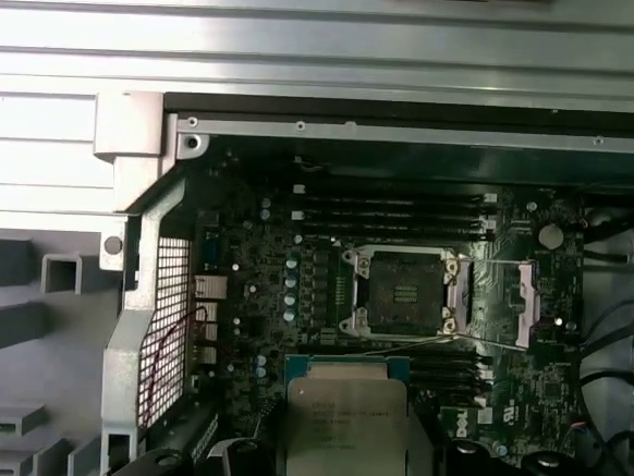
(1) Tell me if point (313, 446) is farther away than point (491, 365).
Solution: no
(2) Estimate depth: point (44, 24). Measure in millimetres.
Solution: 378 mm
(3) Along the viewing direction, how far away is point (235, 20) (millimetres)?
Solution: 376 mm
(4) What's the range from the camera to point (577, 354) (millimetres)?
Solution: 326 mm
(5) How far off is point (491, 365) from point (552, 281) (millimetres)?
Solution: 84 mm
(6) I need to know which is nearer the camera, point (552, 281) or point (288, 395).
Solution: point (288, 395)
(7) Based on this photo, what's the distance between point (577, 354) and point (313, 446) (millimetres)?
Solution: 268 mm
